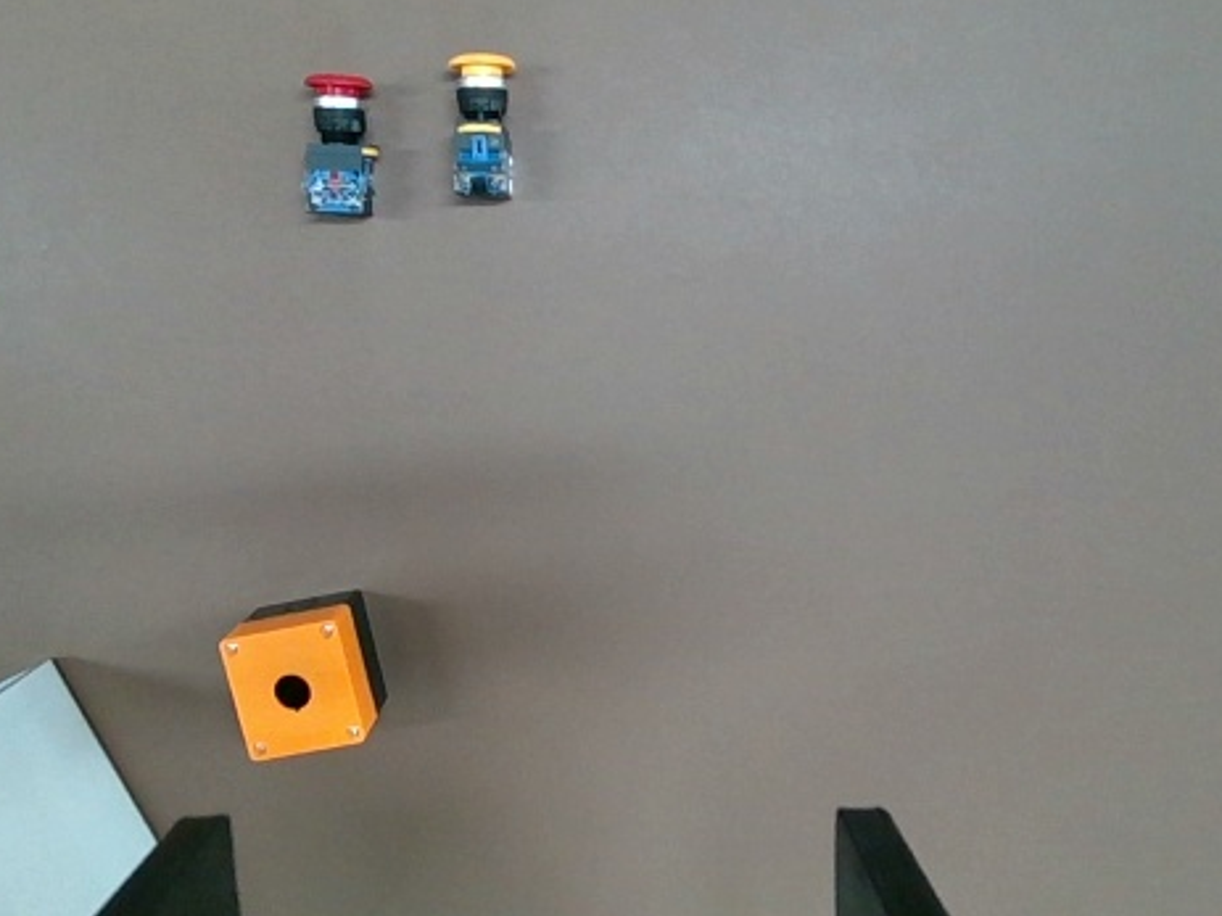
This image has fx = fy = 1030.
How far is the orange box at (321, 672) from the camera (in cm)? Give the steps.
Real size ≈ 8.5 cm
Edge pixels: (233, 694), (376, 659)
Apparent size = sqrt((376 - 233)^2 + (694 - 659)^2) = 147 px
Depth = focal length * real size / apparent size = 1030 * 8.5 / 147 = 59.6 cm
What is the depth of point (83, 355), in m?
0.629
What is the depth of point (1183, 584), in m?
0.646
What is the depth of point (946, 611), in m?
0.651
